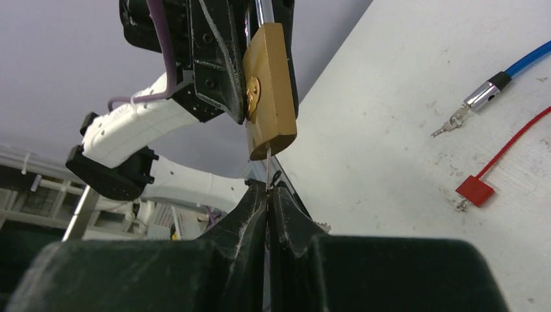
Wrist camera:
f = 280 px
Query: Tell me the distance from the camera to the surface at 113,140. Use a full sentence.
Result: The estimated depth of the surface at 113,140 from the camera is 15.0 inches.
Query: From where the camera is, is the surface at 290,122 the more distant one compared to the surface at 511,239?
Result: No
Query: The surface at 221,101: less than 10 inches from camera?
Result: Yes
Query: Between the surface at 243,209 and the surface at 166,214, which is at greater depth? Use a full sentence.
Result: Measured from the camera, the farther of the surface at 243,209 and the surface at 166,214 is the surface at 166,214.
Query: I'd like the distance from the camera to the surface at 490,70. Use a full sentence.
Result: The camera is separated from the surface at 490,70 by 16.9 inches.
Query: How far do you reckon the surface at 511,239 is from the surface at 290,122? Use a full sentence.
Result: The Euclidean distance from the surface at 511,239 to the surface at 290,122 measures 15.3 inches.
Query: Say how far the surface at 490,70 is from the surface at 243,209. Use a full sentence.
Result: The 3D distance between the surface at 490,70 and the surface at 243,209 comes to 19.6 inches.
